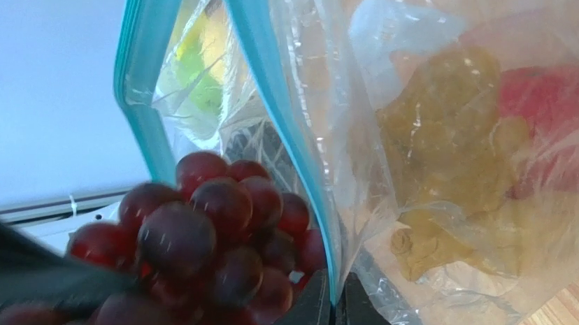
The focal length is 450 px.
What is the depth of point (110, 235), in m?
0.13
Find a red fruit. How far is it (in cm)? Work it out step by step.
Location: (101, 242)
Edge pixels: (98, 265), (109, 222)
Apparent span = sqrt((109 - 98)**2 + (265 - 222)**2) = 44 px
Real span ~ 1.3 cm
Depth = focal length * real span / apparent span = 450 * 1.3 / 44 = 13.3 cm
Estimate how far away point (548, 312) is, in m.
0.29
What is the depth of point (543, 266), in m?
0.27
